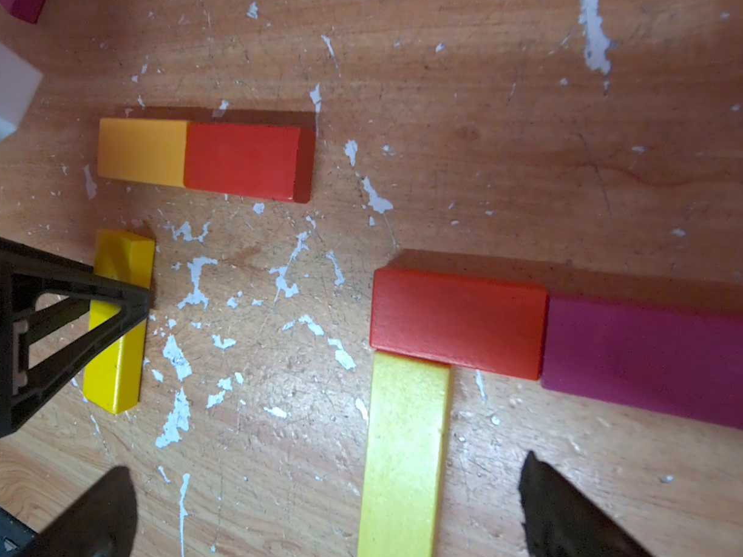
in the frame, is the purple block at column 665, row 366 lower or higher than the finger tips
Higher.
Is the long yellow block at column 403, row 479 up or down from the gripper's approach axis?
Down.
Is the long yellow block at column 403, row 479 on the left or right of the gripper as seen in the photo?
Right.
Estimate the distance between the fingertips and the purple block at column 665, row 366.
Approx. 10.2 centimeters.
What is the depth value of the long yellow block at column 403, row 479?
Approx. 15.5 centimeters.
